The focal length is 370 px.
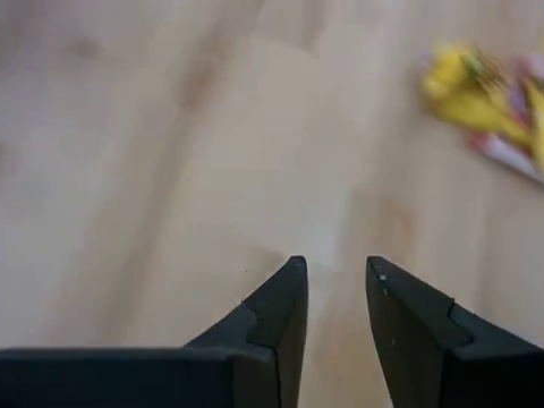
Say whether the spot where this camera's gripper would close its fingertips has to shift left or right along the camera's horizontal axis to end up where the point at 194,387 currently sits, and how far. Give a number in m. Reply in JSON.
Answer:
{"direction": "left", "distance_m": 0.028}

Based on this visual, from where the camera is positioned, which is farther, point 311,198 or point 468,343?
point 311,198

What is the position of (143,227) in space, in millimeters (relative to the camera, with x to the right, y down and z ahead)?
(-67, 12, 198)

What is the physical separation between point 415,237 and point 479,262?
42 millimetres

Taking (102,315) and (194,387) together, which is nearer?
(194,387)

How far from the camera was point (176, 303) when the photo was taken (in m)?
0.19

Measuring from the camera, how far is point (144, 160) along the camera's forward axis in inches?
8.13

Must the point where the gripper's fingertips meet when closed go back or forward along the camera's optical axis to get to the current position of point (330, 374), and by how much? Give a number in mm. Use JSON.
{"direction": "forward", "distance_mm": 78}

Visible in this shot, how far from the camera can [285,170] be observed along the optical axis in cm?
21.1

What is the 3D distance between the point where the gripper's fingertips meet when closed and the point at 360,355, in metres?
0.10

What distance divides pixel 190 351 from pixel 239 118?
192mm

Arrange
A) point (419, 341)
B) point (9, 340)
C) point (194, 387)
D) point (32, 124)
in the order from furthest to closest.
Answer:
1. point (32, 124)
2. point (9, 340)
3. point (419, 341)
4. point (194, 387)

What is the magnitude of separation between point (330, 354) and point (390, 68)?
0.583 ft

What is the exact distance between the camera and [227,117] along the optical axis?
0.22m

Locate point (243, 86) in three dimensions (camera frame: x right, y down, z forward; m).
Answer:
(-0.017, -0.070, 0.221)

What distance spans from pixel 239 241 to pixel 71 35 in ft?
0.51

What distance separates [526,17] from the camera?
0.823 ft

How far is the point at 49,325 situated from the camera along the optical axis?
0.604 feet

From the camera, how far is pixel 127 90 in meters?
0.22

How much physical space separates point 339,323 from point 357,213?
6.1 cm

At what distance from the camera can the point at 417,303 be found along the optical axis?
0.237 feet

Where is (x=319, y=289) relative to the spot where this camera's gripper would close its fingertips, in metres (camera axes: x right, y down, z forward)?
(0.006, 0.026, 0.088)

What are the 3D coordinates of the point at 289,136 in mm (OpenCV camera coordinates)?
(11, -39, 216)

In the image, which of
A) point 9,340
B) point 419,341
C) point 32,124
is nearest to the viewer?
point 419,341

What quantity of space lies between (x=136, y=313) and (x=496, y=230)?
0.682ft

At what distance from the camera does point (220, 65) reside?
0.734 feet

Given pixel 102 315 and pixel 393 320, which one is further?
pixel 102 315
